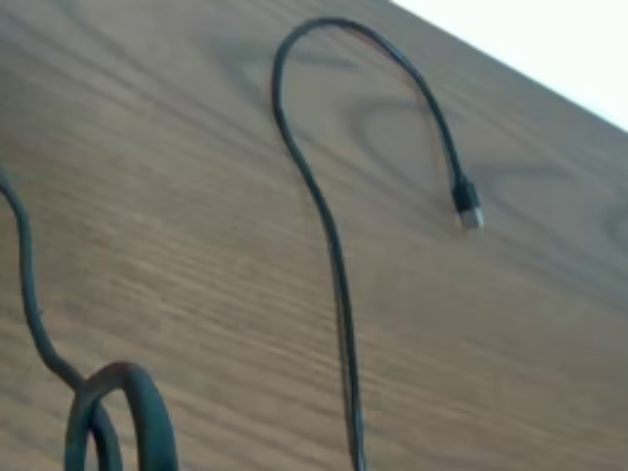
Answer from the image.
In this photo, does pixel (135, 56) lie less than 600 millimeters from the point the shot was taken from? True or false?
true
In this photo, does pixel (455, 241) lie less than 300 millimeters from the point the shot was taken from? True or false?
false
In this photo, does pixel (617, 130) lie less than 2000 millimeters from the point the shot was taken from? True or false?
true
In this photo, does pixel (210, 260) lie less than 200 millimeters from the point the shot was taken from? True or false?
false
In this photo, does pixel (489, 44) lie less than 300 millimeters from the point the shot was taken from? True or false?
false
In this photo, does pixel (311, 114) lie less than 1000 millimeters from the point the shot was taken from? True or false?
true
